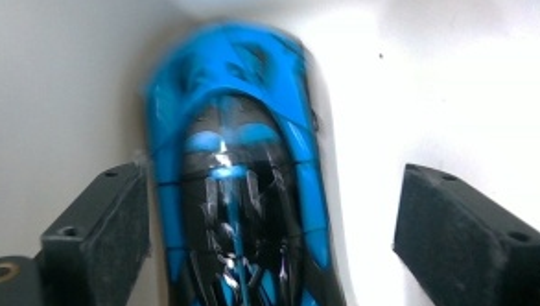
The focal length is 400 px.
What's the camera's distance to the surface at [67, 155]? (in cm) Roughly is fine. 19
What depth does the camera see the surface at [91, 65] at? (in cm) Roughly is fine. 19
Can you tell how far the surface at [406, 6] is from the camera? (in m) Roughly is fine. 0.18
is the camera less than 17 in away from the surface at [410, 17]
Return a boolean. true
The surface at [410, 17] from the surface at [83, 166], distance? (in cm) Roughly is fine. 17
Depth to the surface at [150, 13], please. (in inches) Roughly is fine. 8
